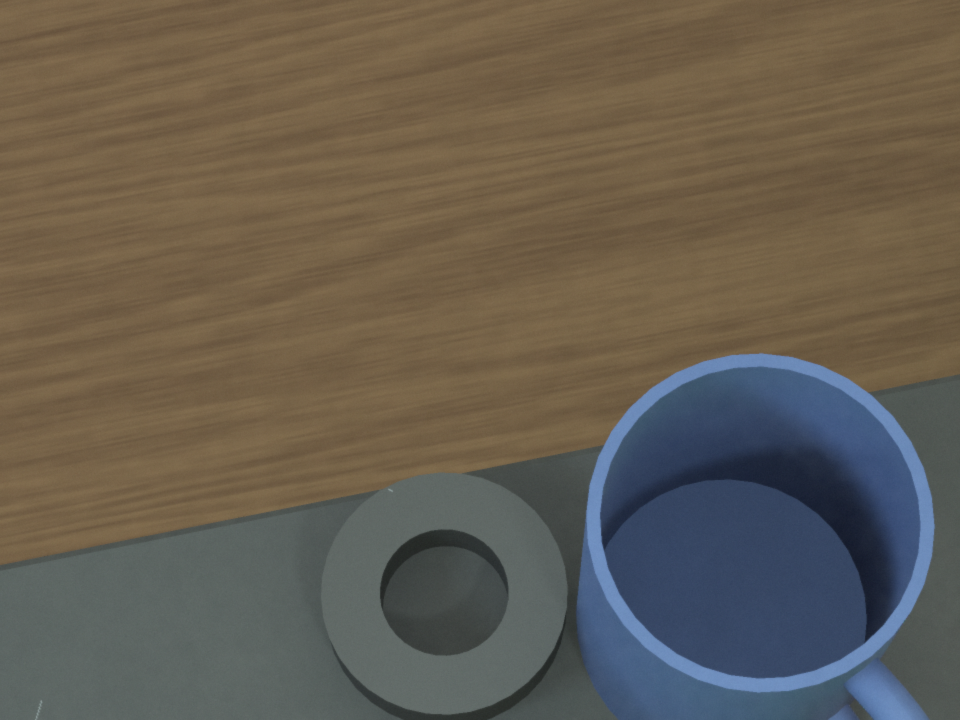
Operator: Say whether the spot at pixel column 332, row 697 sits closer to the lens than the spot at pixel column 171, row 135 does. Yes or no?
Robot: Yes
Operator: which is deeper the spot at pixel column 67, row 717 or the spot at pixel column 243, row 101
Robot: Between the spot at pixel column 67, row 717 and the spot at pixel column 243, row 101, the object deeper in the scene is the spot at pixel column 243, row 101.
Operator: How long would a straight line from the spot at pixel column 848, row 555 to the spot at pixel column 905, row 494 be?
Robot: Taking depth into account, the spot at pixel column 848, row 555 and the spot at pixel column 905, row 494 are 3.5 inches apart.
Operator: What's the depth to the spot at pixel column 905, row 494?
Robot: The camera is separated from the spot at pixel column 905, row 494 by 26.1 inches.
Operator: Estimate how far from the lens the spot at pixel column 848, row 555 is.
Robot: In camera coordinates, the spot at pixel column 848, row 555 has a depth of 29.6 inches.
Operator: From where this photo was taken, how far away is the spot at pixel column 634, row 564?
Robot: The distance from the camera to the spot at pixel column 634, row 564 is 29.6 inches.
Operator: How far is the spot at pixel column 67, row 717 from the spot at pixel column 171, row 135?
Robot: The direct distance between the spot at pixel column 67, row 717 and the spot at pixel column 171, row 135 works out to 35.6 inches.
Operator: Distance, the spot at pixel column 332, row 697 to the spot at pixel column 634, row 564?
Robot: The estimated distance from the spot at pixel column 634, row 564 to the spot at pixel column 332, row 697 is 3.3 inches.
